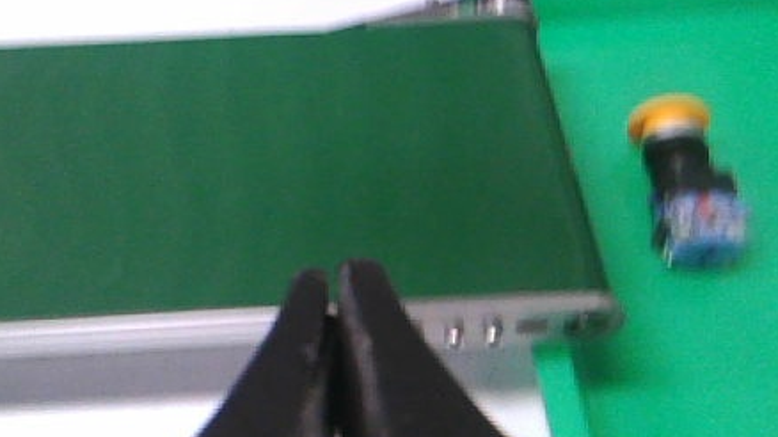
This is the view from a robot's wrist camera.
The z-distance from the camera to the green tray is 343mm.
Judging from the image, the button is about 80mm long.
The distance from the camera to the belt is 349mm.
